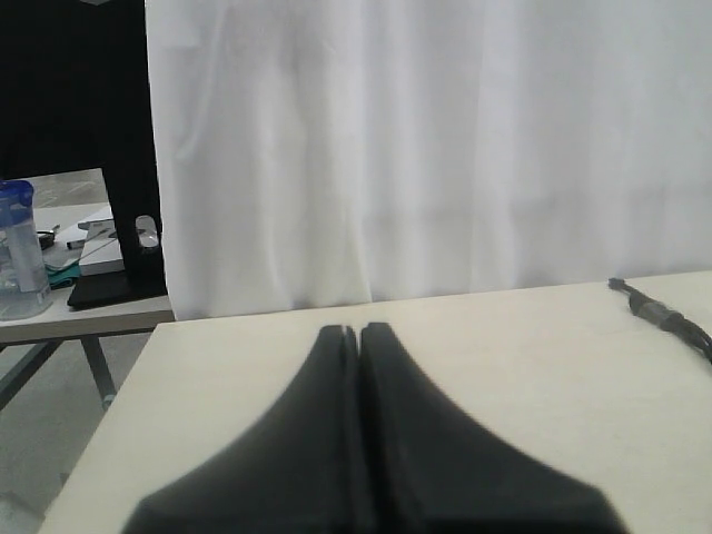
How far is the black stand at (124, 268) to the point at (600, 379)? Answer in cm. A rough figure will do. Just the number.
72
Could you estimate how much farther the point at (144, 81) is from the camera than the point at (524, 91)? Answer in cm. A rough figure will do. Just the number.
11
Estimate the distance between the camera and the point at (711, 248). Answer in cm. A rough figure will do. Just the number.
74
The black stand at (124, 268) or the point at (605, 377), farther from camera?
black stand at (124, 268)
The point at (600, 379) or the point at (355, 411), farther from camera?
point at (600, 379)
